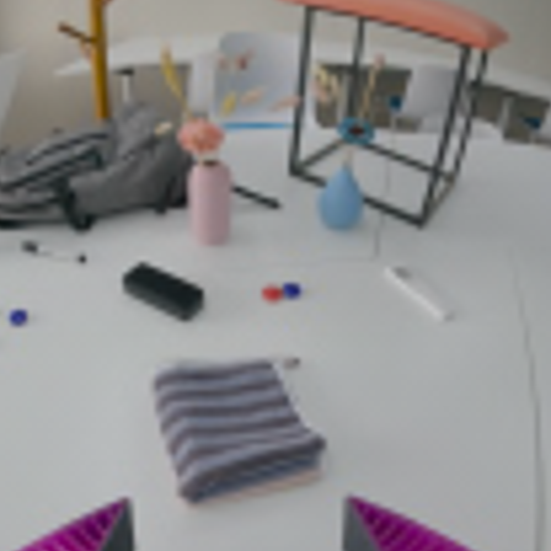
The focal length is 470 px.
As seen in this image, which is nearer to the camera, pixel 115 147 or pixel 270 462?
pixel 270 462

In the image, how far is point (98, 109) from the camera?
1.314 meters

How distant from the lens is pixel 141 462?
501mm

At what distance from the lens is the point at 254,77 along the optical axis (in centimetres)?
170.7

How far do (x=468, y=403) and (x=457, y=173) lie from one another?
744 mm

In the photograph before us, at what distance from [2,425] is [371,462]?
0.477 metres

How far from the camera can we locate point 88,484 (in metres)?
0.468

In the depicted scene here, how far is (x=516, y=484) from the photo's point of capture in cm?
51.4

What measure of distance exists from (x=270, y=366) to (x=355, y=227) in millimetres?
454

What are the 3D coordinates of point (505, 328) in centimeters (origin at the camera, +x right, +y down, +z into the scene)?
(40.8, 8.3, 75.3)

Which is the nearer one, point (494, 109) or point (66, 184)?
point (66, 184)

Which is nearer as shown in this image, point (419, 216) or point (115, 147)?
point (115, 147)

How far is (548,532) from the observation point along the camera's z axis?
0.455 m

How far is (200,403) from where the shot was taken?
1.760ft

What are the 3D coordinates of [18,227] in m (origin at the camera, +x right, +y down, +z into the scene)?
(-0.525, -0.113, 0.863)

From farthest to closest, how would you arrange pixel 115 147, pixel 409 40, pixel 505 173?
pixel 409 40, pixel 505 173, pixel 115 147

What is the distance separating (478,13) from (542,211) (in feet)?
7.473

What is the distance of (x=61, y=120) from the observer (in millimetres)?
2651

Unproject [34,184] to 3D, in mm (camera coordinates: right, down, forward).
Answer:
(-465, -191, 823)

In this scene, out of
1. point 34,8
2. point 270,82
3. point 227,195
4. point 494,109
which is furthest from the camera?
point 494,109

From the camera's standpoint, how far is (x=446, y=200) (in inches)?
43.79

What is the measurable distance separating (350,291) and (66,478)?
530mm

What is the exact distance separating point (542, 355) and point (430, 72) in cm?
213.1
